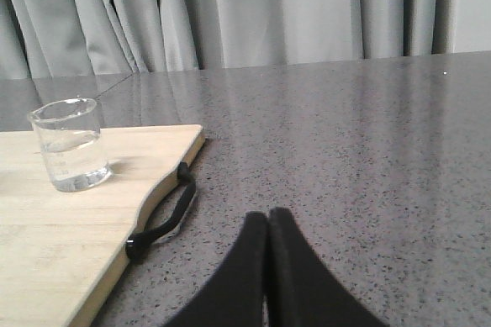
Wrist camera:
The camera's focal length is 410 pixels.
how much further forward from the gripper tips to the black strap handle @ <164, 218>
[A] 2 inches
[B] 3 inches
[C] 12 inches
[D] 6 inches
[D]

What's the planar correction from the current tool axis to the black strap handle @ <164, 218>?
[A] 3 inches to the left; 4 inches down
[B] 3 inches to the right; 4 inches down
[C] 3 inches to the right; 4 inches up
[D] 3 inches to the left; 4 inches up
[A]

